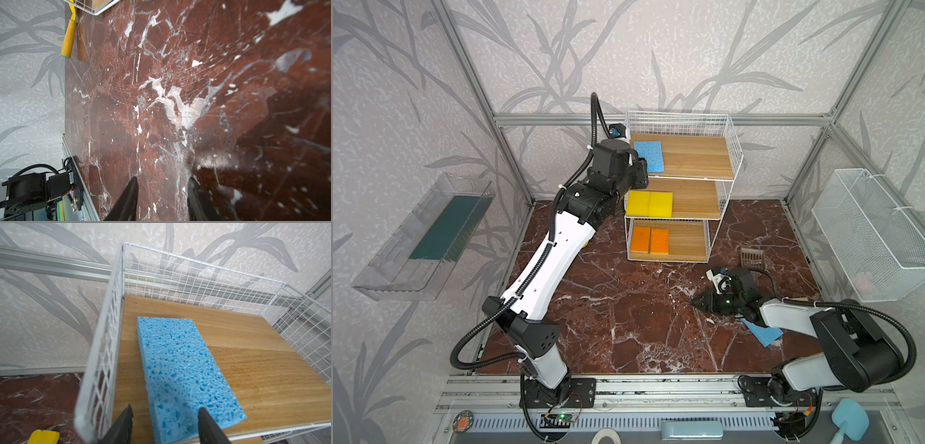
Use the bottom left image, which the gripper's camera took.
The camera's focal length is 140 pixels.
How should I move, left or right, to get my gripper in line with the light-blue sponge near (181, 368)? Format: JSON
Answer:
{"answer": "right"}
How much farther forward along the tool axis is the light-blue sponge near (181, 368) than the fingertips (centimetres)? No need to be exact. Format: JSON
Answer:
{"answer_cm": 4}
